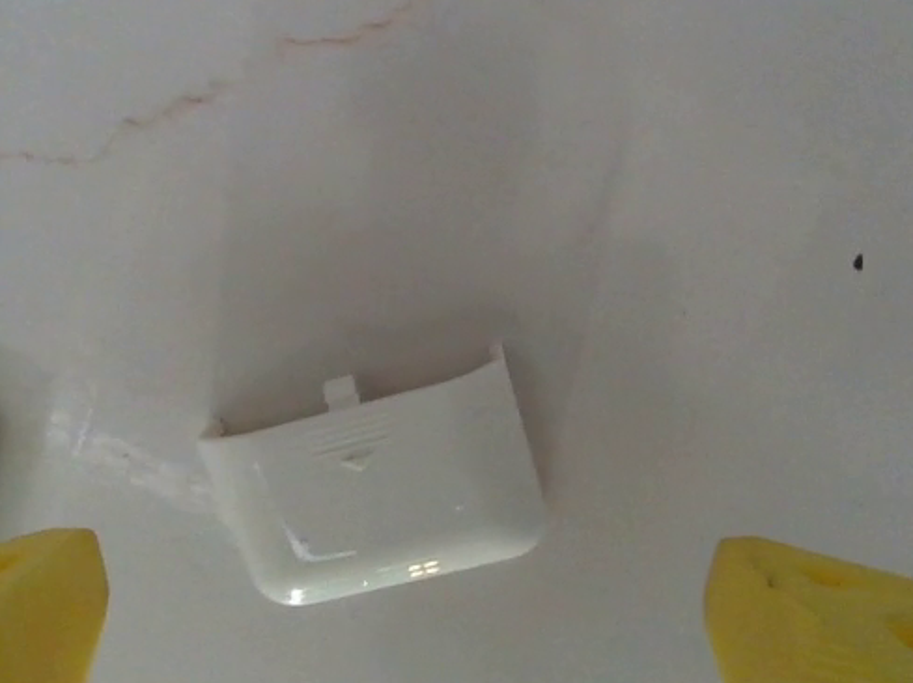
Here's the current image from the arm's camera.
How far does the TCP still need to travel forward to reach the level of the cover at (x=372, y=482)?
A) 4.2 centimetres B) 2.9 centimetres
B) 2.9 centimetres

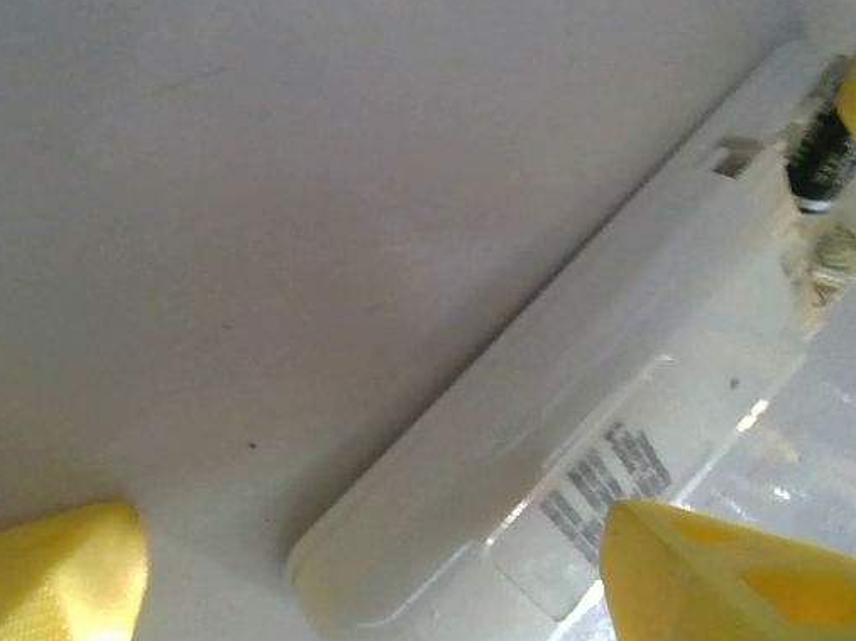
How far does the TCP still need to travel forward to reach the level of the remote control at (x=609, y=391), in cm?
1.7 centimetres

